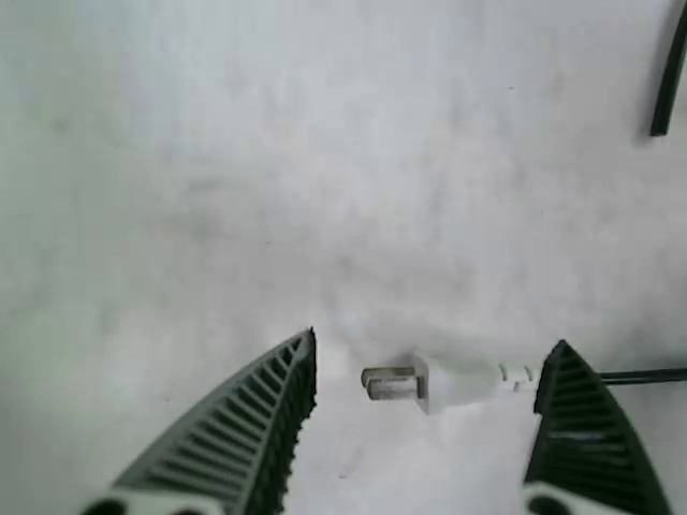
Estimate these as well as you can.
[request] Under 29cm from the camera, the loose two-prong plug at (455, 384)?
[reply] yep
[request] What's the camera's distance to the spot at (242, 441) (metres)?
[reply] Around 0.088m.
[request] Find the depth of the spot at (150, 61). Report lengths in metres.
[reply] The camera is 0.140m from the spot at (150, 61).
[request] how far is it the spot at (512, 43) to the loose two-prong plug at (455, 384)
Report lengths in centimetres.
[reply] Roughly 9.7cm in a straight line.
